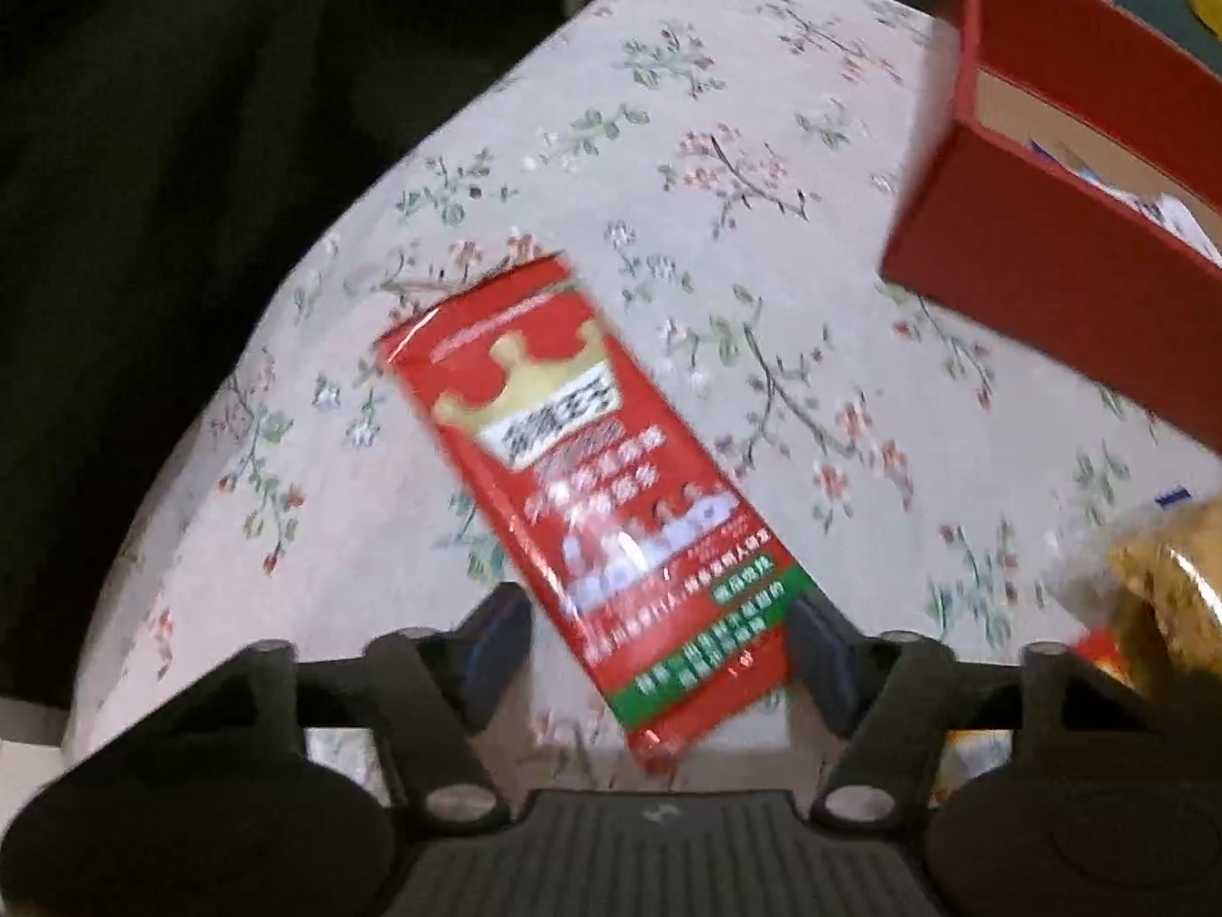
the red crown packet - width	5.5 cm
the red crown packet distance from viewpoint	16.5 cm
